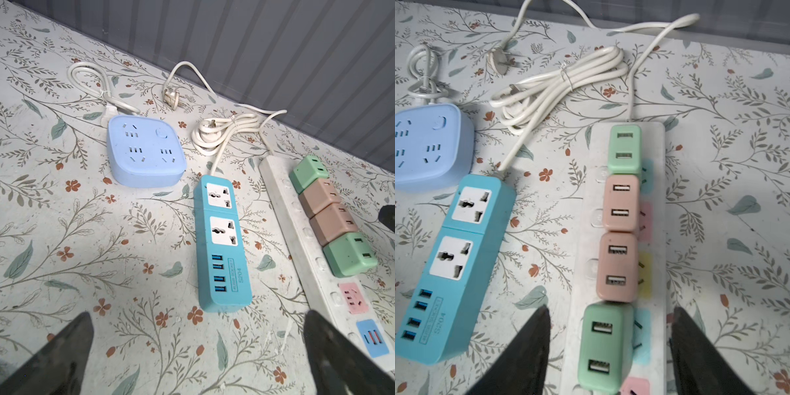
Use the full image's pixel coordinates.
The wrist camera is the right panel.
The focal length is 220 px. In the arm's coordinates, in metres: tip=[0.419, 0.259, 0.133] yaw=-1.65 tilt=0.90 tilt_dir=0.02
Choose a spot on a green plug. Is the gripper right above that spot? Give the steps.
Green plug: pixel (605, 349)
Spot straight below the gripper: (616, 313)
Error right in the picture ≈ -0.007 m
Error up in the picture ≈ -0.017 m
Picture right, in the arm's axes = (cos(yaw), sin(yaw)) = (cos(-1.65), sin(-1.65)) = (-0.079, -0.997)
Picture up, in the arm's axes = (-sin(yaw), cos(yaw)) = (0.997, -0.079)
Move = error right · picture right + error up · picture up = -0.007 · (-0.079, -0.997) + (-0.017) · (0.997, -0.079) = (-0.016, 0.008) m
Target = tip + move = (0.419, 0.259) + (-0.016, 0.008) = (0.403, 0.267) m
Length of the move = √((-0.016)² + 0.008²) = 0.018 m
Lined up (within 0.02 m)? 0.018 < 0.02, so yes
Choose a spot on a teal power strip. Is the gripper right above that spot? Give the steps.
Teal power strip: pixel (460, 267)
Spot straight below the gripper: (616, 313)
Error right in the picture ≈ -0.150 m
Error up in the picture ≈ 0.034 m
Picture right, in the arm's axes = (cos(yaw), sin(yaw)) = (cos(-1.65), sin(-1.65)) = (-0.079, -0.997)
Picture up, in the arm's axes = (-sin(yaw), cos(yaw)) = (0.997, -0.079)
Move = error right · picture right + error up · picture up = -0.150 · (-0.079, -0.997) + 0.034 · (0.997, -0.079) = (0.046, 0.147) m
Target = tip + move = (0.419, 0.259) + (0.046, 0.147) = (0.465, 0.406) m
Length of the move = √(0.046² + 0.147²) = 0.154 m
Lined up (within 0.02 m)? 0.154 ≥ 0.02, so no
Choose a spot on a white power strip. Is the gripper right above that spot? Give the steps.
White power strip: pixel (655, 232)
Spot straight below the gripper: (616, 313)
Error right in the picture ≈ 0.032 m
Error up in the picture ≈ 0.058 m
Picture right, in the arm's axes = (cos(yaw), sin(yaw)) = (cos(-1.65), sin(-1.65)) = (-0.079, -0.997)
Picture up, in the arm's axes = (-sin(yaw), cos(yaw)) = (0.997, -0.079)
Move = error right · picture right + error up · picture up = 0.032 · (-0.079, -0.997) + 0.058 · (0.997, -0.079) = (0.055, -0.036) m
Target = tip + move = (0.419, 0.259) + (0.055, -0.036) = (0.474, 0.223) m
Length of the move = √(0.055² + (-0.036)²) = 0.066 m
Lined up (within 0.02 m)? 0.066 ≥ 0.02, so no
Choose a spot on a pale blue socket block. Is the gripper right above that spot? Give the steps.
Pale blue socket block: pixel (422, 146)
Spot straight below the gripper: (616, 313)
Error right in the picture ≈ -0.225 m
Error up in the picture ≈ 0.160 m
Picture right, in the arm's axes = (cos(yaw), sin(yaw)) = (cos(-1.65), sin(-1.65)) = (-0.079, -0.997)
Picture up, in the arm's axes = (-sin(yaw), cos(yaw)) = (0.997, -0.079)
Move = error right · picture right + error up · picture up = -0.225 · (-0.079, -0.997) + 0.160 · (0.997, -0.079) = (0.177, 0.212) m
Target = tip + move = (0.419, 0.259) + (0.177, 0.212) = (0.596, 0.471) m
Length of the move = √(0.177² + 0.212²) = 0.276 m
Lined up (within 0.02 m)? 0.276 ≥ 0.02, so no
